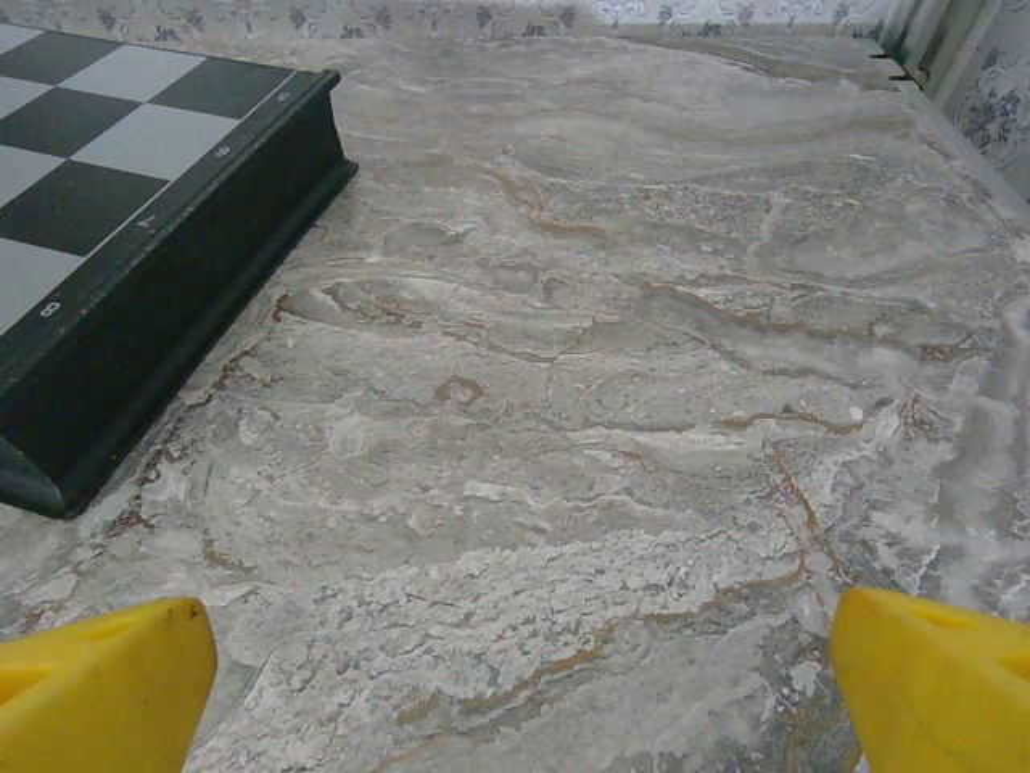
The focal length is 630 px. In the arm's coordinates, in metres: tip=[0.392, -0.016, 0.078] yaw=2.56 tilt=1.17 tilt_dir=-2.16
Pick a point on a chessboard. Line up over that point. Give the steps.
Chessboard: at (166, 173)
Spot straight below the gripper: (521, 728)
Error right in the picture: about -0.113 m
Error up in the picture: about 0.150 m
Picture right, in the arm's axes = (cos(yaw), sin(yaw)) = (cos(2.56), sin(2.56)) = (-0.836, 0.549)
Picture up, in the arm's axes = (-sin(yaw), cos(yaw)) = (-0.549, -0.836)
Move = error right * picture right + error up * picture up = -0.113 * (-0.836, 0.549) + 0.150 * (-0.549, -0.836) = (0.012, -0.187) m
Goal = tip + move = (0.392, -0.016) + (0.012, -0.187) = (0.404, -0.203) m
Distance to move = sqrt(0.012^2 + (-0.187)^2) = 0.187 m
Lined up already (within 0.02 m)? 0.187 >= 0.02, so no
